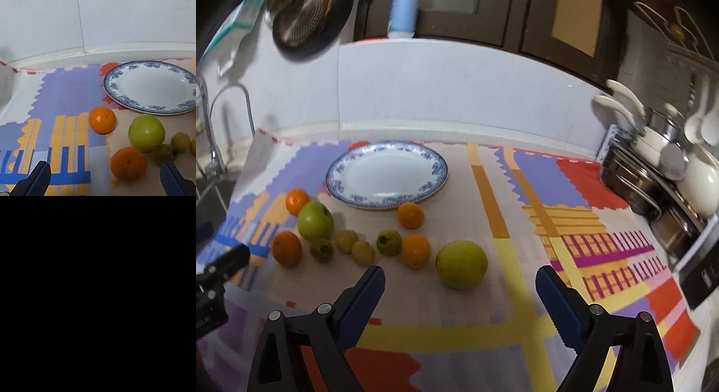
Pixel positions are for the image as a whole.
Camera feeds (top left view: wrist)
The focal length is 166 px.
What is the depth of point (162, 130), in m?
0.194
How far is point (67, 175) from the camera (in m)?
0.198
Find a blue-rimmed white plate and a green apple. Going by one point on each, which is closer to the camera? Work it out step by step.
Blue-rimmed white plate: at (154, 88), depth: about 32.8 cm
Green apple: at (146, 132), depth: about 19.0 cm
Depths: 19.0 < 32.8
Closer to the camera: green apple
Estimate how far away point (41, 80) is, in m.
0.399
